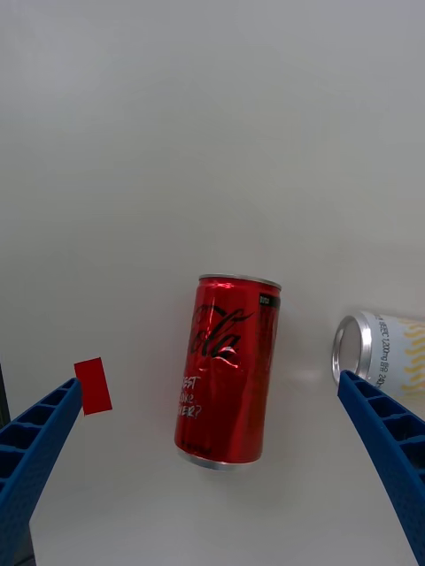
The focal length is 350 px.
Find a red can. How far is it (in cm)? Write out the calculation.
Pixel: (227, 369)
Endpoints: (216, 464), (238, 278)
Span in pixels = sqrt((238 - 216)^2 + (464 - 278)^2) = 187 px
True span: about 10.0 cm
Depth = focal length * true span / span in pixels = 350 * 10.0 / 187 = 18.7 cm
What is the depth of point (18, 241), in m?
0.249
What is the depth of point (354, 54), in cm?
27.4
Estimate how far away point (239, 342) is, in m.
0.190
